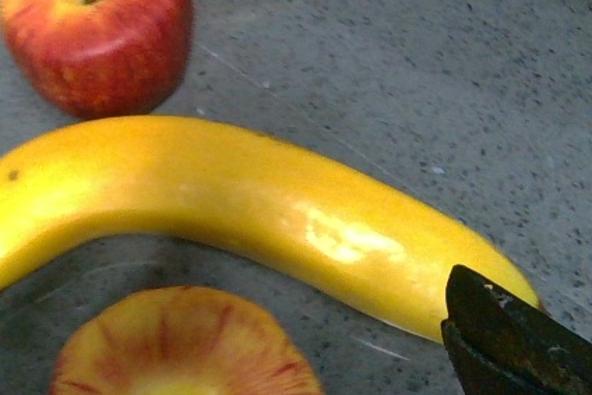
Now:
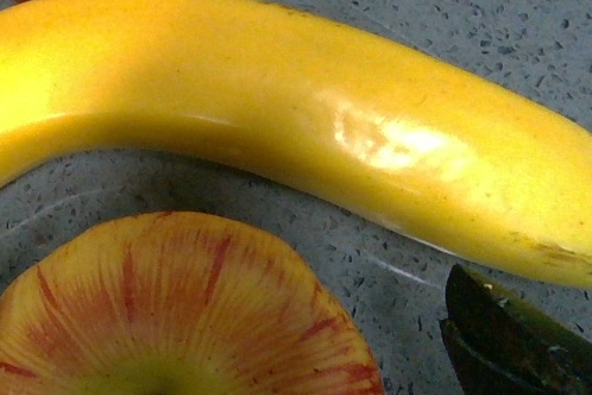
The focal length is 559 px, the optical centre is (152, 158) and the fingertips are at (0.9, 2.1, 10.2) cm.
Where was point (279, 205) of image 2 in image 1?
[266, 283]
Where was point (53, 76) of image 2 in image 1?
[104, 181]
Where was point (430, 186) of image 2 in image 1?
[374, 275]
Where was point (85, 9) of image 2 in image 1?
[130, 132]
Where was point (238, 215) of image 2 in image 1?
[235, 289]
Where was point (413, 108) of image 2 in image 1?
[363, 218]
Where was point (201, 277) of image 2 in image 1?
[211, 332]
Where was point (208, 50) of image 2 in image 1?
[219, 169]
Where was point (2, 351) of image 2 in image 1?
[76, 375]
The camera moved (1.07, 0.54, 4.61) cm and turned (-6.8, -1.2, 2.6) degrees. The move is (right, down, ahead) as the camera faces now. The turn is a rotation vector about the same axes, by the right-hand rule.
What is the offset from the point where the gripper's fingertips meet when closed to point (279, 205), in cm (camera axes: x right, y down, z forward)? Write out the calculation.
Same point in image 1: (266, 283)
Lens distortion: small
With the camera's turn undone = (266, 283) rotated by (6.8, 1.2, -2.6) degrees = (280, 210)
Parallax in y = 210 - 205 = 5 px, too small to triangulate
Estimated depth ~ 14.6 cm
Right of the camera = (x - centre x) * depth / focal length = (279 - 152) * 14.6 / 559 = 3.3 cm
Down from the camera = (y - centre y) * depth / focal length = (205 - 158) * 14.6 / 559 = 1.2 cm
Offset = (right, down, depth) - fingertips = (3.3, 1.2, 14.6) - (0.9, 2.1, 10.2) = (2.4, -0.9, 4.4) cm
Is that point where the fingertips would close? no
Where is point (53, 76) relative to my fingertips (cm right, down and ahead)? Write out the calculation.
Same point in image 1: (104, 181)
Lens distortion: small
With the camera's turn undone = (104, 181) rotated by (6.8, 1.2, -2.6) degrees = (115, 116)
Parallax in x = 115 - 53 = 62 px
Pixels from centre = 115 - 152 = -37 px
Depth = (focal length * move right - pixels from centre * move ahead) / parallax = (559 * 1.07 - (-37) * 4.61) / 62 = (598.13 - (-170.57)) / 62 = 768.7 / 62 = 12.4 cm
Right of the camera = (x - centre x) * depth / focal length = (53 - 152) * 12.4 / 559 = -2.2 cm
Down from the camera = (y - centre y) * depth / focal length = (76 - 158) * 12.4 / 559 = -1.8 cm
Offset = (right, down, depth) - fingertips = (-2.2, -1.8, 12.4) - (0.9, 2.1, 10.2) = (-3.1, -3.9, 2.2) cm
Is that point where the fingertips would close? no
